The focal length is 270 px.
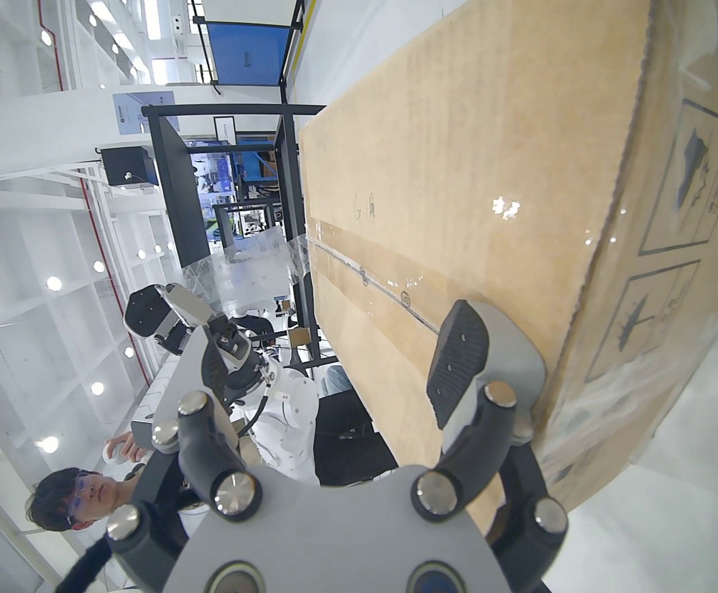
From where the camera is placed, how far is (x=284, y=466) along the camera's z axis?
1.477 feet

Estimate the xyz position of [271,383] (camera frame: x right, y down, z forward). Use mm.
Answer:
(-106, 121, 387)

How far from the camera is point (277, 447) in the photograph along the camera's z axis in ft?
1.362

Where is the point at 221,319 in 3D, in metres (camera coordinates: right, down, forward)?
(-0.145, 0.024, 0.317)

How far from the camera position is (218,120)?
370.1cm

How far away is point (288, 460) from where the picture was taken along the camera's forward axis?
1.442 ft

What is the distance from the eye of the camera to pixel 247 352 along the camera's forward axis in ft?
1.131

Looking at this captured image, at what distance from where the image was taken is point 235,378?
347mm

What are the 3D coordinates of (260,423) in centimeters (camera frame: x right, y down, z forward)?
(-12.5, 18.3, 39.6)

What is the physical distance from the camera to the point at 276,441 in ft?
1.342

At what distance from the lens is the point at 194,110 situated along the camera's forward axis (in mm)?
668

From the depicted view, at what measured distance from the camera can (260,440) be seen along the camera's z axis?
0.411m
